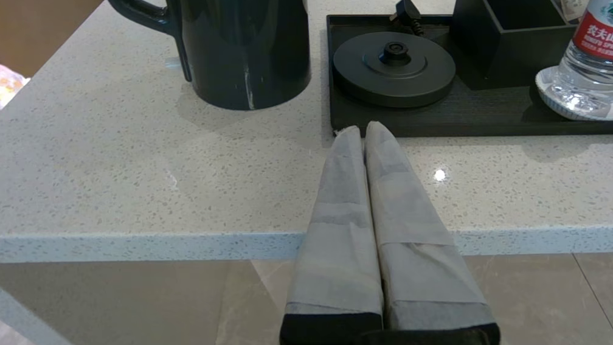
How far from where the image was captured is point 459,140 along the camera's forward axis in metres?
0.394

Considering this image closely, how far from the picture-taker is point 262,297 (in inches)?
49.04

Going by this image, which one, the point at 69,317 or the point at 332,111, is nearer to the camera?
the point at 332,111

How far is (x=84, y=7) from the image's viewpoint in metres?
2.658

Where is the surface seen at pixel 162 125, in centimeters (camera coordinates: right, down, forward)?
(-15.2, -5.0, 42.8)

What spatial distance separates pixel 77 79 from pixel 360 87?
0.343m

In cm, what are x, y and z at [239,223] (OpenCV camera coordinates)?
(-5.5, 4.2, 33.5)

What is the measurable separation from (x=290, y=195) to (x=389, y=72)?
194mm

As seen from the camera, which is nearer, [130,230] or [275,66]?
[130,230]

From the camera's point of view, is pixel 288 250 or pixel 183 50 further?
pixel 183 50

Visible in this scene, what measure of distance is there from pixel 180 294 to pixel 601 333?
117.0cm

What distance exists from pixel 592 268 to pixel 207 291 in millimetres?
1208

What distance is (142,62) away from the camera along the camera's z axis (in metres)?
0.515

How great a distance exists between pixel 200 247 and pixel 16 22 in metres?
2.363

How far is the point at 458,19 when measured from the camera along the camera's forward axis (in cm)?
50.9

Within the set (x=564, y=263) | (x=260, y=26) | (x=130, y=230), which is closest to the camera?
(x=130, y=230)

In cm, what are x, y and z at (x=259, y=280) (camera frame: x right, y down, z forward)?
(-14.7, 34.6, 128.3)

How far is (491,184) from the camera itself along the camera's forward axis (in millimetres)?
352

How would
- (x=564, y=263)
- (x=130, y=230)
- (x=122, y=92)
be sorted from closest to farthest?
1. (x=130, y=230)
2. (x=122, y=92)
3. (x=564, y=263)

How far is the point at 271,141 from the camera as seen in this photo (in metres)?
0.402

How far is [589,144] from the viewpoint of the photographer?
384 millimetres

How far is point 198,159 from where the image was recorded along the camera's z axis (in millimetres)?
390

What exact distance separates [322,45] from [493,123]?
252mm
